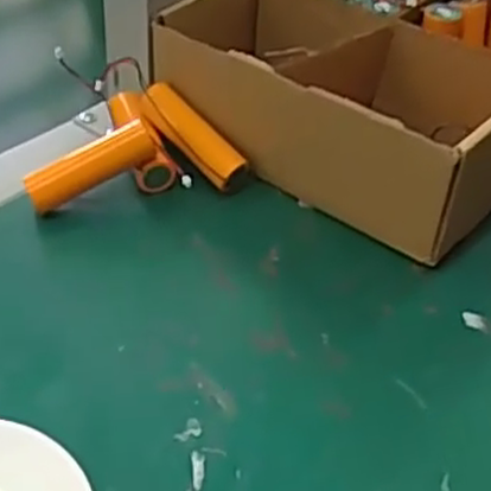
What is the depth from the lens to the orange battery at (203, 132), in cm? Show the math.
Opposite edges: (146, 88), (242, 185)
Physical span parallel to the image plane ≈ 7.6 cm
Apparent span = √((242 − 146)² + (185 − 88)²) = 136 px
Focal length ≈ 880 px
Distance = focal length × physical span / apparent span = 880 × 7.6 / 136 = 49.2 cm
